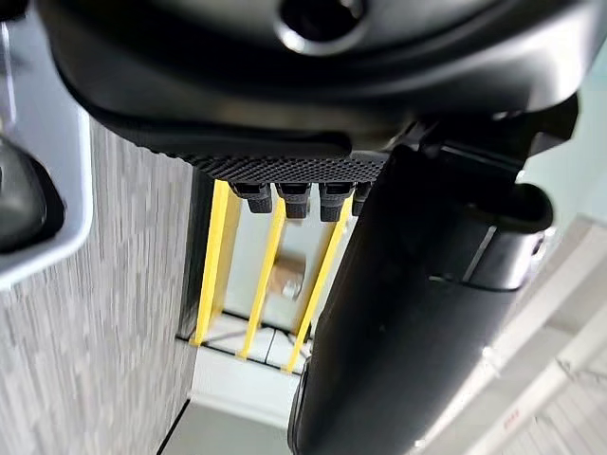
Input: From the camera, how far is the point at [40, 340]? Tell me briefly.
Output: The depth is 94.5 centimetres.
Input: What's the camera's distance to the point at [505, 270]? Tell me briefly.
Output: The camera is 6.2 centimetres from the point at [505, 270].
Input: depth from camera for the point at [106, 247]
Tell me briefly.
Output: I'd estimate 114.5 centimetres.
Input: How far back from the lens is the point at [101, 300]? Tell me briefly.
Output: Approximately 121.1 centimetres.
Input: Is it the point at [399, 257] or the point at [78, 214] that's closer to the camera? Tell me briefly.
Output: Pretty sure it's the point at [399, 257].
Input: Checking: how far is the point at [250, 197] from my camera right now? Tell me briefly.
Output: Estimated at 15.2 centimetres.
Input: Can you estimate how far the point at [78, 214] is from the point at [106, 247]? Tell me briefly.
Output: Straight line: 89.6 centimetres.
